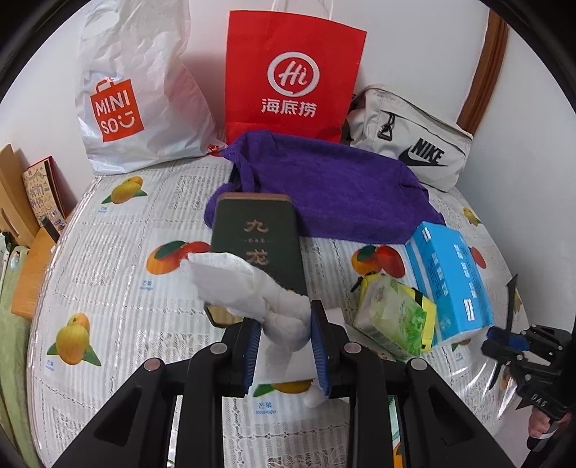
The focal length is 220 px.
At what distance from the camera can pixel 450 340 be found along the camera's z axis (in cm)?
18.2

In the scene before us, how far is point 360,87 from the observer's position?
0.41 meters

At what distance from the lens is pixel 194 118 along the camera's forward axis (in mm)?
294

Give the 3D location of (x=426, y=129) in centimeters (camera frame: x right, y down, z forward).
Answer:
(31.2, -26.5, 35.8)

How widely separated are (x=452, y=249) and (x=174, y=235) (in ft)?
1.16

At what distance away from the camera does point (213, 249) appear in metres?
0.17

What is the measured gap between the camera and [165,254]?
9.11 inches

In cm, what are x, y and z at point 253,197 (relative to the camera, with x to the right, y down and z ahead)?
(-3.0, -5.3, 21.5)

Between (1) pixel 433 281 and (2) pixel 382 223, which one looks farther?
(2) pixel 382 223

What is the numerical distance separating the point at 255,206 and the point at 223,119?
28.1 cm

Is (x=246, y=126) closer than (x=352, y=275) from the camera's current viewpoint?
No

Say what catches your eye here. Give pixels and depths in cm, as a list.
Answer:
- red paper bag (293, 72): 27.8 cm
- grey Nike pouch (410, 140): 37.0 cm
- dark green box (257, 245): 18.2 cm
- purple towel (324, 187): 34.1 cm
- crumpled white tissue (252, 288): 10.7 cm
- crinkled white MINISO bag (137, 90): 18.6 cm

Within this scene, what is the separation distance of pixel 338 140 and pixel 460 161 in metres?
0.33

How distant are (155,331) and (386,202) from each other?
38.6cm

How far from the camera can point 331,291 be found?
23.8 cm

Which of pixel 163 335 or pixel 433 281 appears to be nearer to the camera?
pixel 163 335

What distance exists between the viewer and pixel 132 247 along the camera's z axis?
23.0 cm

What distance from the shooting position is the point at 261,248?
18.1 cm
